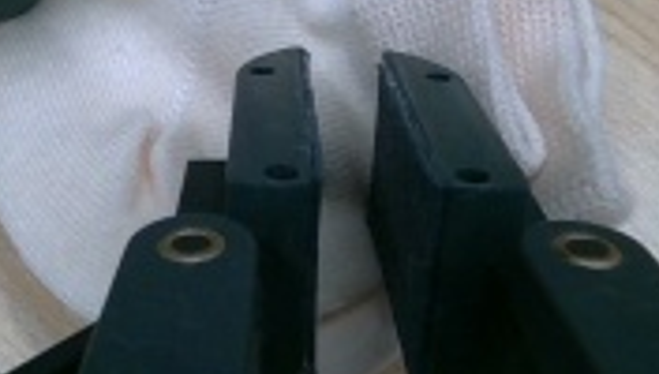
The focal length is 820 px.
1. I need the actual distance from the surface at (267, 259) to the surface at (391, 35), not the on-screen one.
approx 38 millimeters
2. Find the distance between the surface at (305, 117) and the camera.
That's 81 millimeters.
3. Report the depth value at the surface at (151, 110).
Approximately 96 millimeters.
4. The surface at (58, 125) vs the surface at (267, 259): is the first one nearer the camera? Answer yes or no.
No.
